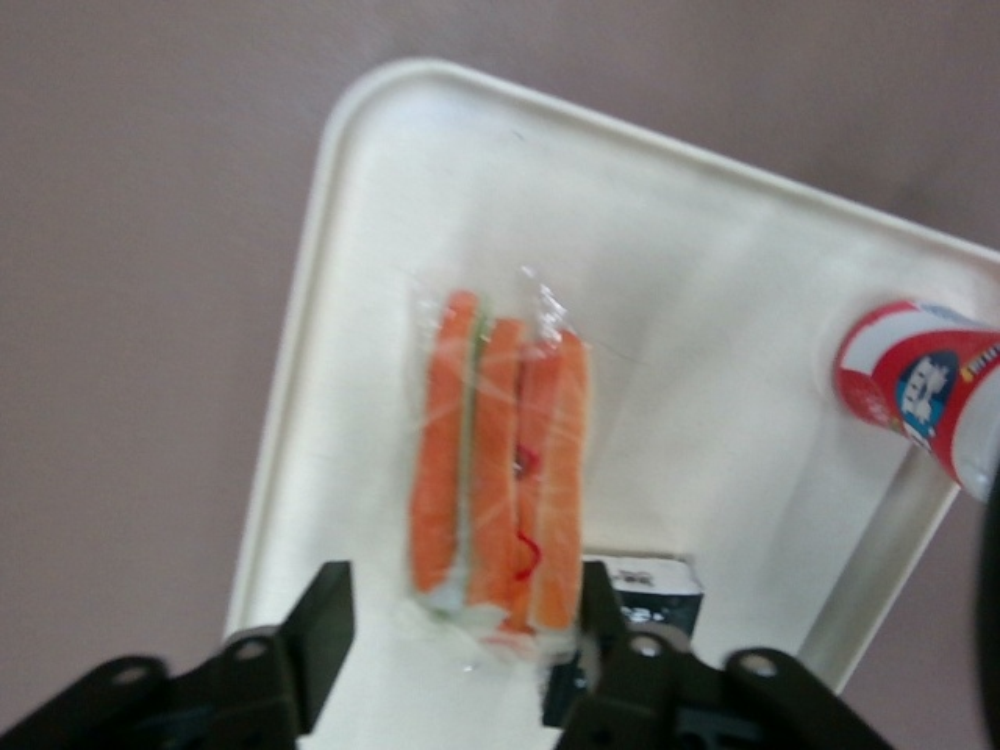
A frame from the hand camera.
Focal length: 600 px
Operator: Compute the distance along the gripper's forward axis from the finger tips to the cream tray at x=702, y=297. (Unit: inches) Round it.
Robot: Around 3in to go.
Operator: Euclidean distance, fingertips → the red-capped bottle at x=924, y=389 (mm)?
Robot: Close to 154mm.
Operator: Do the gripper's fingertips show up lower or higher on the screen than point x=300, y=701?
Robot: In the photo, the gripper's fingertips appear higher than point x=300, y=701.
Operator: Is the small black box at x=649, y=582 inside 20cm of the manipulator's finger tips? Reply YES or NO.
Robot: YES.
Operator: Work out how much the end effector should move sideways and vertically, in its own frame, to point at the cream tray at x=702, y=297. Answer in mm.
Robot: You'd move 81mm to the right and 73mm up.
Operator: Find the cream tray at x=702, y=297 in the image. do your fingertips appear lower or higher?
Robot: In the image, the fingertips appear lower than the cream tray at x=702, y=297.
